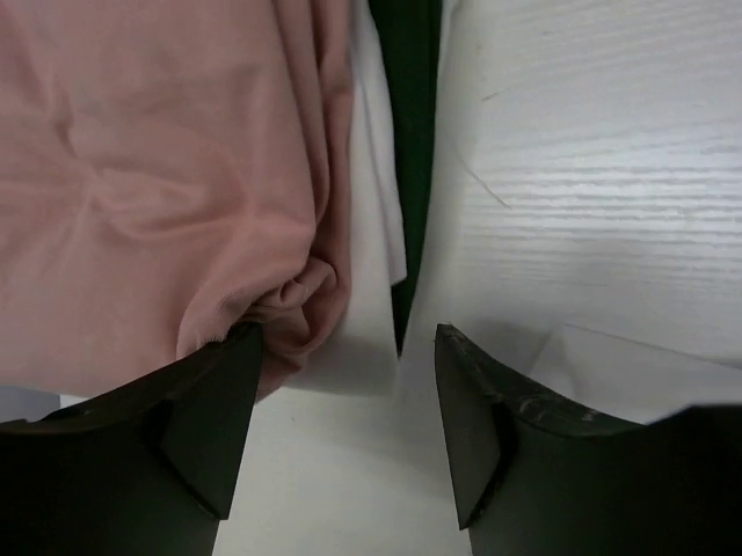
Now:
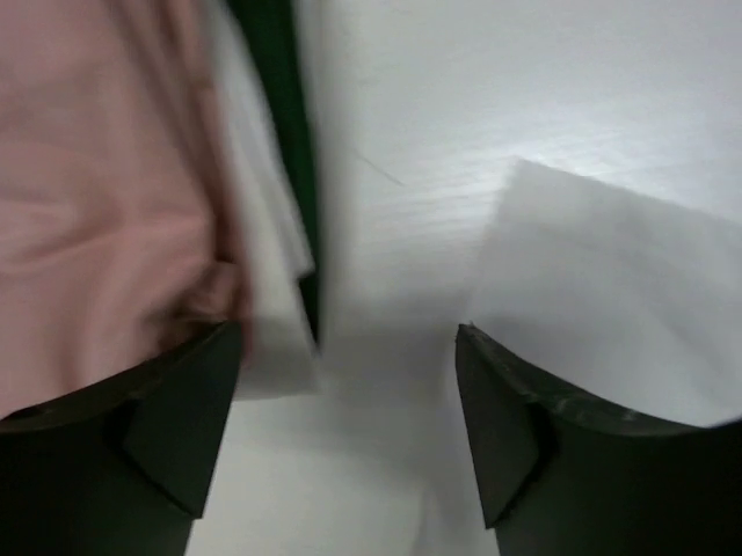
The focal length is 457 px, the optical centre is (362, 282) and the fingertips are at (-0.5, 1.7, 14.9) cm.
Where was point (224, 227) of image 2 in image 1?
[328, 227]
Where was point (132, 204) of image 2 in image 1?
[251, 197]
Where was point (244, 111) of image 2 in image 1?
[372, 119]
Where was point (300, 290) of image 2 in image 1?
[391, 295]
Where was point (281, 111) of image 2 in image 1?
[405, 121]
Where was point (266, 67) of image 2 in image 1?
[399, 77]
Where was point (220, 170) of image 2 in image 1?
[336, 173]
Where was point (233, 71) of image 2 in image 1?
[366, 80]
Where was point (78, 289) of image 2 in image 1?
[192, 261]
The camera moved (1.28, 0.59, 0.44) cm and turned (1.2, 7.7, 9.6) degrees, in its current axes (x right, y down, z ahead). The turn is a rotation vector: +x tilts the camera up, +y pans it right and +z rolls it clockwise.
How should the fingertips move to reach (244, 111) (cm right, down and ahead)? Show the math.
In image 1: (372, 119)
Lens distortion: small
Corrected for the turn = (372, 119) rotated by (-1.2, -7.7, -9.6) degrees = (284, 134)
Shift in x = 284 − 244 = 40 px
Pixels from centre = 284 − 362 = -78 px
Depth = (focal length × move right − pixels from centre × move ahead) ÷ shift = (457 × 1.28 − (-78) × 0.44) ÷ 40 = (584.96 − (-34.32)) ÷ 40 = 619.28 ÷ 40 = 15.5 cm
Right of the camera = (x − centre x) × depth ÷ focal length = (244 − 362) × 15.5 ÷ 457 = -4.0 cm
Down from the camera = (y − centre y) × depth ÷ focal length = (111 − 282) × 15.5 ÷ 457 = -5.8 cm
From the fingertips = (right, down, depth) − fingertips = (-4.0, -5.8, 15.5) − (-0.5, 1.7, 14.9) = (-3.5, -7.5, 0.6) cm
Between the fingers? no
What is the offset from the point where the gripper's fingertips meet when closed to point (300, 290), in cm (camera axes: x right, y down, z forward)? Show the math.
In image 1: (391, 295)
Lens distortion: small
Corrected for the turn = (391, 295) rotated by (-1.2, -7.7, -9.6) degrees = (332, 305)
Shift in x = 332 − 300 = 32 px
Pixels from centre = 332 − 362 = -30 px
Depth = (focal length × move right − pixels from centre × move ahead) ÷ shift = (457 × 1.28 − (-30) × 0.44) ÷ 32 = (584.96 − (-13.2)) ÷ 32 = 598.16 ÷ 32 = 18.7 cm
Right of the camera = (x − centre x) × depth ÷ focal length = (300 − 362) × 18.7 ÷ 457 = -2.5 cm
Down from the camera = (y − centre y) × depth ÷ focal length = (290 − 282) × 18.7 ÷ 457 = 0.3 cm
From the fingertips = (right, down, depth) − fingertips = (-2.5, 0.3, 18.7) − (-0.5, 1.7, 14.9) = (-2.0, -1.4, 3.8) cm
Between the fingers? no
